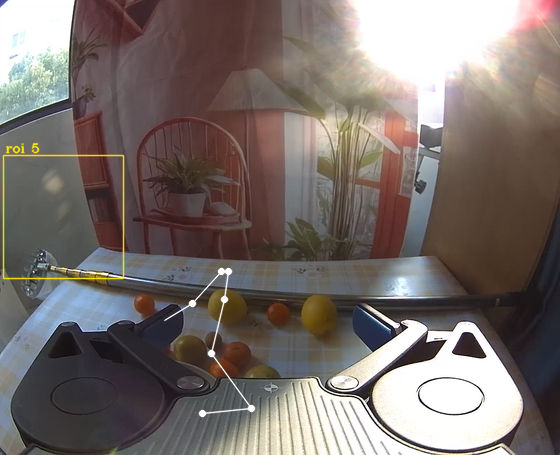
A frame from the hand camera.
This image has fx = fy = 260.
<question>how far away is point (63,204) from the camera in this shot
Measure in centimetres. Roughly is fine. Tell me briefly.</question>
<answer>Looks like 102 centimetres.</answer>
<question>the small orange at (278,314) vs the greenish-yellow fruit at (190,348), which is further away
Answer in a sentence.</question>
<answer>That would be the small orange.</answer>
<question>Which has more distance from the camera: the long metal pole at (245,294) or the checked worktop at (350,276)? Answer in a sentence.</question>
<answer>That's the checked worktop.</answer>
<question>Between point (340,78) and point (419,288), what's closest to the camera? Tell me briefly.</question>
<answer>Point (419,288), I think.</answer>
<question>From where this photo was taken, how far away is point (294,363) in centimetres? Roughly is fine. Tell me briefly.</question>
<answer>Roughly 34 centimetres from the viewpoint.</answer>
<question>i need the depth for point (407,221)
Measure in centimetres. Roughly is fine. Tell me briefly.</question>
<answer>Around 72 centimetres.</answer>
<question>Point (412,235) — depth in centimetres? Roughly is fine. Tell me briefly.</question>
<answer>Close to 75 centimetres.</answer>
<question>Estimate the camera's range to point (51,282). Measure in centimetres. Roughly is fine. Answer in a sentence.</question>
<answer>I'd say 55 centimetres.</answer>
